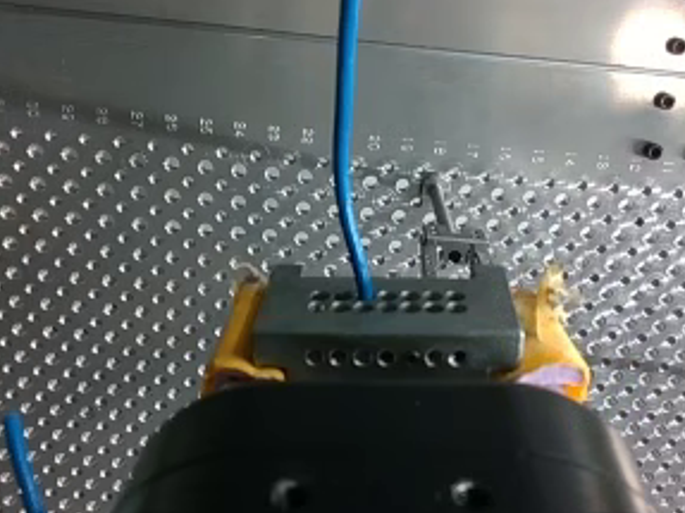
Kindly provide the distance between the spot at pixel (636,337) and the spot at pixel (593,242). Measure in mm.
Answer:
78 mm
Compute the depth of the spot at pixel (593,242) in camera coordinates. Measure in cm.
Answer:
44.7 cm
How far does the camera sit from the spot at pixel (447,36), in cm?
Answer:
40.6 cm
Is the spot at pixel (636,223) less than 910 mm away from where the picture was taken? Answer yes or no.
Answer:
Yes
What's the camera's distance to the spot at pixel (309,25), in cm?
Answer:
40.7 cm
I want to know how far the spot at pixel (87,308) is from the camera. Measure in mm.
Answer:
476 mm
